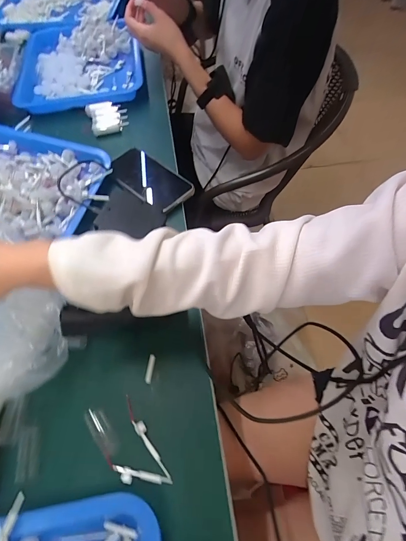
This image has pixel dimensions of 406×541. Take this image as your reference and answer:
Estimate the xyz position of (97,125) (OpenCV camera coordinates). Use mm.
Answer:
(-200, -275, 564)

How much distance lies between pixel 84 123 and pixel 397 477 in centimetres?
67.8

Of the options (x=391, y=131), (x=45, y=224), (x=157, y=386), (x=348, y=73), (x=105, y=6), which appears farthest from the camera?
(x=391, y=131)

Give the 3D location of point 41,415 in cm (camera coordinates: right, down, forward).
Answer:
(-17.5, 15.7, 32.1)

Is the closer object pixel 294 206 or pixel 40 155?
pixel 40 155

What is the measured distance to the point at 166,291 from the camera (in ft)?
0.862

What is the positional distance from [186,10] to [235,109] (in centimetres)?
32.4

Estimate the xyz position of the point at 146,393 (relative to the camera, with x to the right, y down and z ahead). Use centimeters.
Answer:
(-6.5, 14.0, 33.7)

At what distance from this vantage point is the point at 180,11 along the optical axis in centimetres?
70.6

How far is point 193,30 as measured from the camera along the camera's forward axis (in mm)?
802

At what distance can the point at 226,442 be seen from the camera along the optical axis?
45.8 centimetres

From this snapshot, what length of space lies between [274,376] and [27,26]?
116.2 cm

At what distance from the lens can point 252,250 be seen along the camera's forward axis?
0.829 ft

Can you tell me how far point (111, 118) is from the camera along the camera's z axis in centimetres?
57.2

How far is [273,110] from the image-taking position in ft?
2.406

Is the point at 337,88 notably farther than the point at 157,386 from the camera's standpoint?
Yes

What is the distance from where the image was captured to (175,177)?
491 mm

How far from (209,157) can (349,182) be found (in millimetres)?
1189

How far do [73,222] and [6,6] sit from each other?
31.11 inches

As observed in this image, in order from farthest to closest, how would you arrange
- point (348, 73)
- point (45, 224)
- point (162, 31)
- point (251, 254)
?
point (348, 73) → point (162, 31) → point (45, 224) → point (251, 254)

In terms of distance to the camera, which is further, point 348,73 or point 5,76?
point 348,73

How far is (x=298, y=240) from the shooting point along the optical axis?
0.250 metres

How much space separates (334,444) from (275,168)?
0.522 metres
